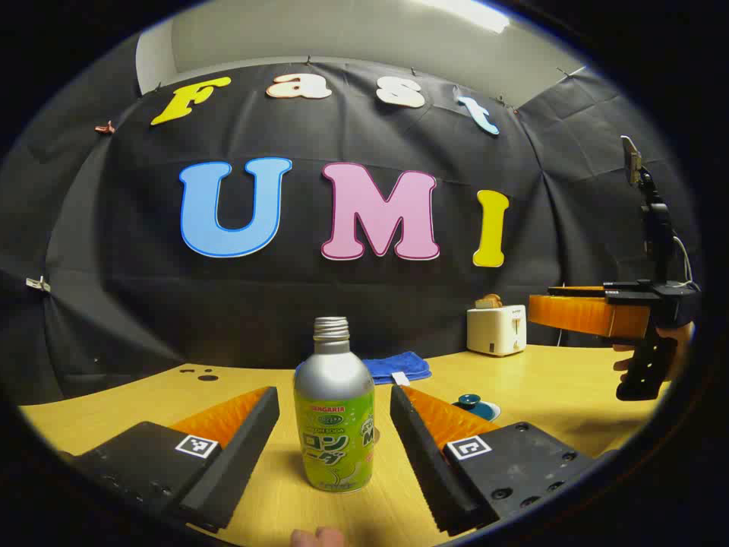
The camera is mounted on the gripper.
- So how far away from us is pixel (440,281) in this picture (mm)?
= 726
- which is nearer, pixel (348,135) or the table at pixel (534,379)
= table at pixel (534,379)
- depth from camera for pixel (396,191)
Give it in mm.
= 669
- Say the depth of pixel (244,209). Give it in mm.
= 545
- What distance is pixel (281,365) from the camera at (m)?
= 0.586
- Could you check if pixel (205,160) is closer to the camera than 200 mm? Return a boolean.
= false
